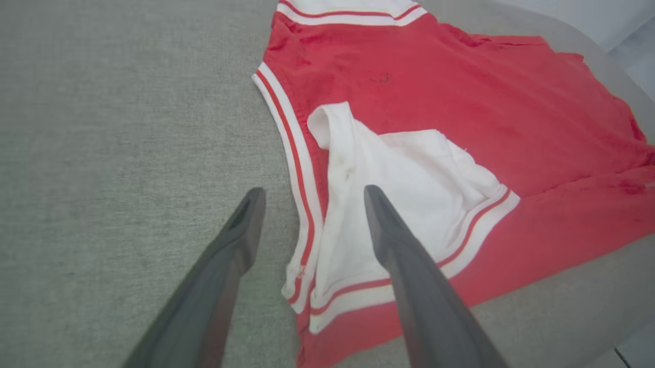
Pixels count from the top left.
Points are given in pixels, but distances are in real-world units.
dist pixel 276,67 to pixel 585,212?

approx 0.273 m

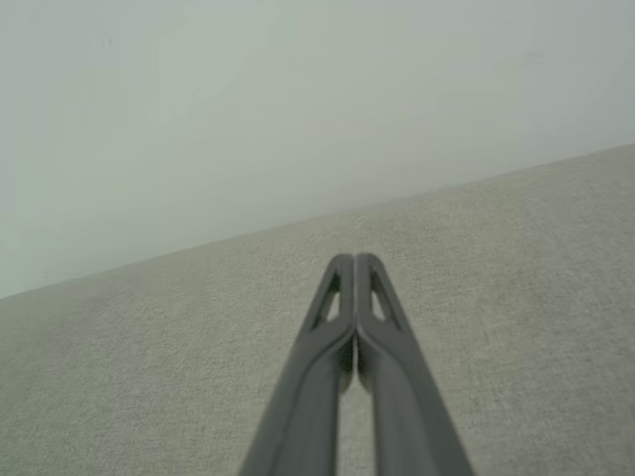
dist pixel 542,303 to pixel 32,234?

approx 0.871 m

